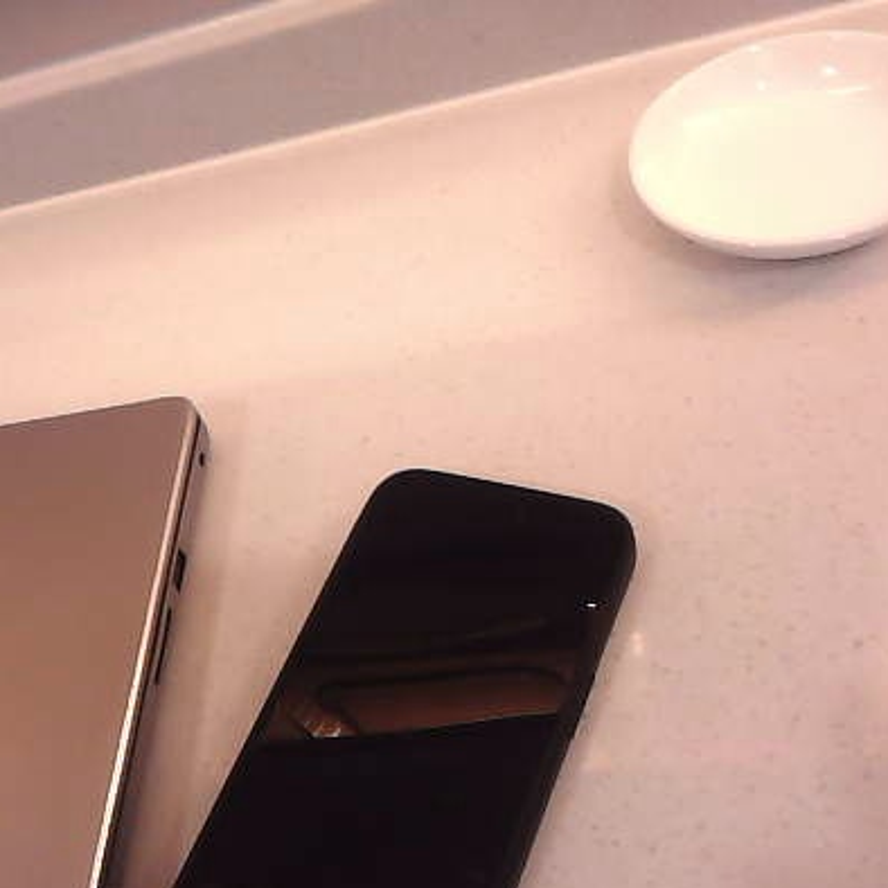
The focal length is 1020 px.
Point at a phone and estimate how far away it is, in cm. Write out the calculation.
Position in the image: (393, 792)
Endpoints: (260, 714), (539, 817)
Span in pixels = sqrt((539 - 260)^2 + (817 - 714)^2) = 297 px
Physical span ≈ 7.9 cm
Depth = focal length * physical span / span in pixels = 1020 * 7.9 / 297 = 27.1 cm
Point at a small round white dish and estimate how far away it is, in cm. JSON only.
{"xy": [803, 138], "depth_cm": 34.0}
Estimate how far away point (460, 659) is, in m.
0.27
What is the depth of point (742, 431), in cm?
29.3
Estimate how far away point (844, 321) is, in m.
0.30
